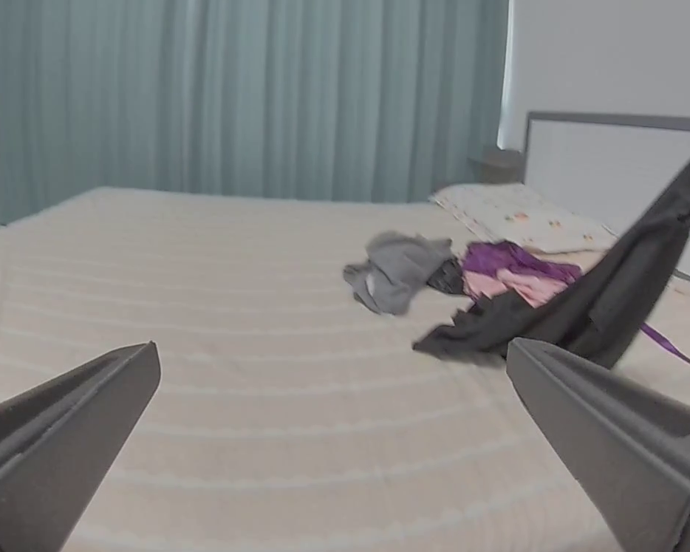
Which of the two, the spot at pixel (382, 105) or the spot at pixel (349, 242), is further from the camera? Answer in JSON.
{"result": "spot at pixel (382, 105)"}
Would you say the spot at pixel (22, 386) lies more than 0.8 ft from where the camera is? Answer in JSON.
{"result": true}
Checking: how far is the spot at pixel (682, 111) from my camera right now, in feet? Answer in JSON.
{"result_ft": 2.6}
What's the z-distance of the spot at pixel (123, 42) from the camera, in feet? Answer in JSON.
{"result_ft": 4.9}
What's the straight distance from the spot at pixel (682, 111) over to the spot at pixel (22, 386), in feet? Answer in JSON.
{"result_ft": 5.1}
How far back from the lens is the spot at pixel (227, 106), in feet? Answer in JSON.
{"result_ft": 5.6}
